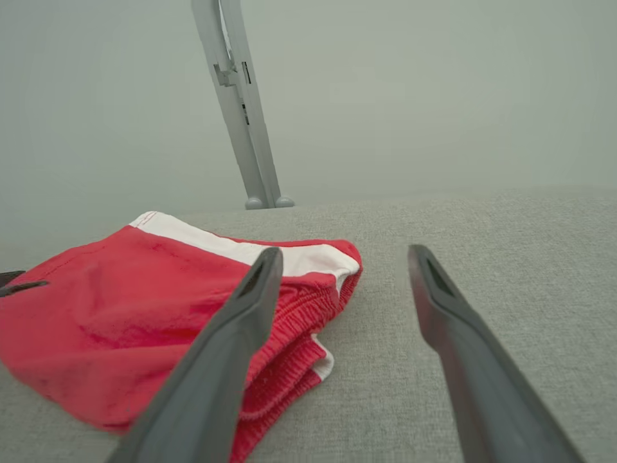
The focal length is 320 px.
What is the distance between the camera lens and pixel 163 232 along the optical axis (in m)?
0.281

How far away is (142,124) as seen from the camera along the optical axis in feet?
2.105

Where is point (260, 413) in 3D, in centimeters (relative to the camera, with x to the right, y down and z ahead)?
(-2.3, 8.7, 15.3)

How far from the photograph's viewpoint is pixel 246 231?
33.6 centimetres

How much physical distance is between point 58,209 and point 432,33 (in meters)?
0.877

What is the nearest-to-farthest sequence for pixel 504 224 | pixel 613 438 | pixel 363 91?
pixel 613 438
pixel 504 224
pixel 363 91

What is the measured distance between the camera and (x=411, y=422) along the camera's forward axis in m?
0.152

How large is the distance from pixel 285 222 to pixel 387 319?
6.73 inches

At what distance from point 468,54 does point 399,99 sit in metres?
0.128

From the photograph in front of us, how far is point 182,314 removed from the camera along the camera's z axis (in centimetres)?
18.1

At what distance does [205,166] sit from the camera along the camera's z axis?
674 millimetres

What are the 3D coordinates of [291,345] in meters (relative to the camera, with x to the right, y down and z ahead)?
(-0.009, 0.060, 0.168)

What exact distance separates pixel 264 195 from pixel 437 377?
0.575 meters

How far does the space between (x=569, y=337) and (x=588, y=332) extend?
0.014m

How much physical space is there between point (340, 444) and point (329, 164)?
21.17 inches

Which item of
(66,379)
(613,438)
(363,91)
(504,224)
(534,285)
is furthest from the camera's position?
(363,91)

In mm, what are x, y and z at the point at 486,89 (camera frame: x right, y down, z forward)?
(308, -246, 522)

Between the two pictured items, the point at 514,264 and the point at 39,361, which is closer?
the point at 39,361

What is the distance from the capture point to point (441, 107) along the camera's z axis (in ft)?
1.795

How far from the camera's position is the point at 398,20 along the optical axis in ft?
1.595

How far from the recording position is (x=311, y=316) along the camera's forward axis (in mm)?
168

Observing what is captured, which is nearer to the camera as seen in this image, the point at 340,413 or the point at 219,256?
the point at 340,413

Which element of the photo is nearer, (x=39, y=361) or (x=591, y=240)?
(x=39, y=361)
